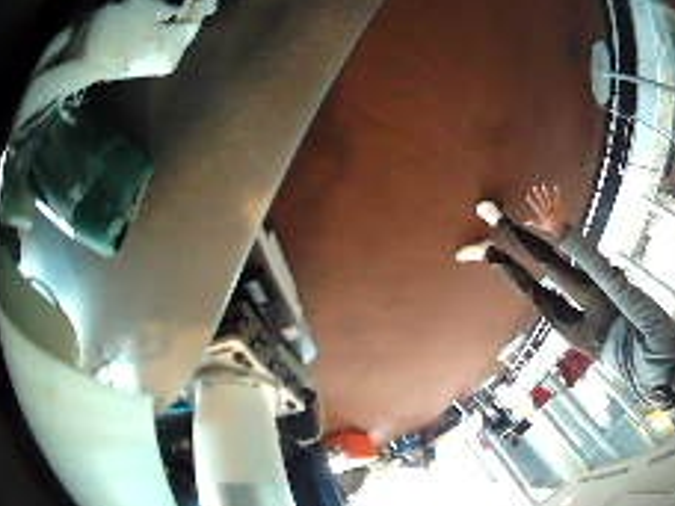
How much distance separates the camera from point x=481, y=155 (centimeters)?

Close to 89.3cm.

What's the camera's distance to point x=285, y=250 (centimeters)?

Looks like 95.8cm.

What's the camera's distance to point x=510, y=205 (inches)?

That's 43.6in.

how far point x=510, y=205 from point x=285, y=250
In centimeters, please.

Just about 133.9cm.

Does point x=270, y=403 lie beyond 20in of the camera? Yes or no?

no

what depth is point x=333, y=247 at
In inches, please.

Looks like 39.5in.

